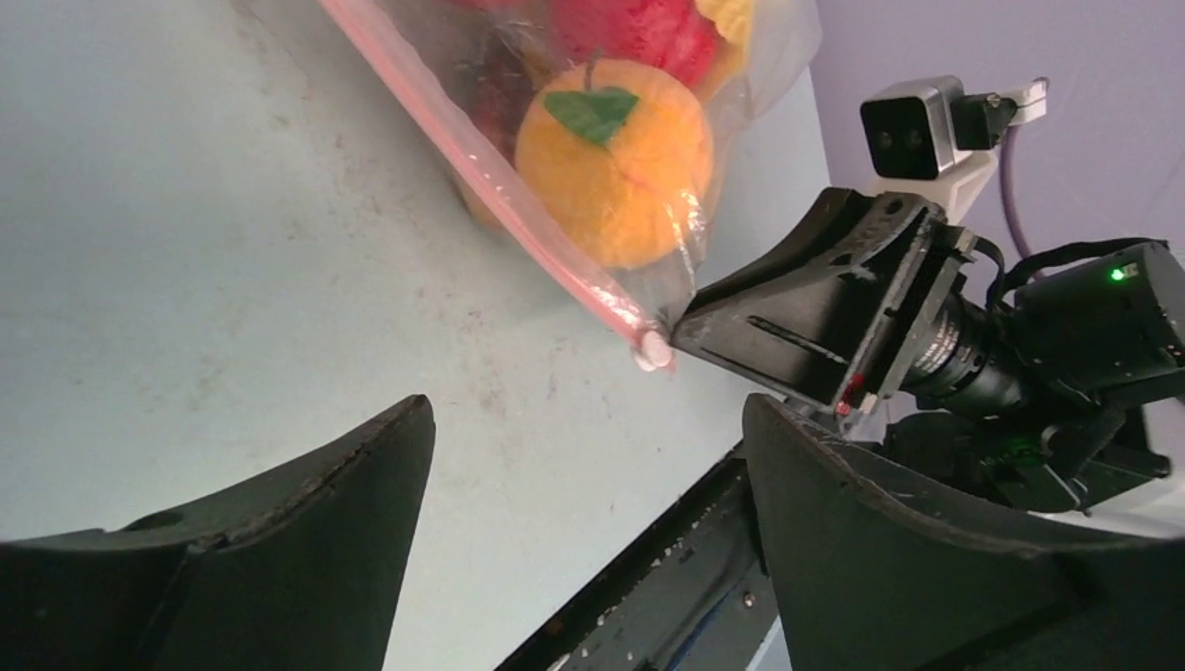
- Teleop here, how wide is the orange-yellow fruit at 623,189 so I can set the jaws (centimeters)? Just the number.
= 6.6
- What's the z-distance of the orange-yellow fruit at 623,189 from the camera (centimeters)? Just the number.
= 20.2
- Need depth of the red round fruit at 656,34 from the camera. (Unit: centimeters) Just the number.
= 21.5
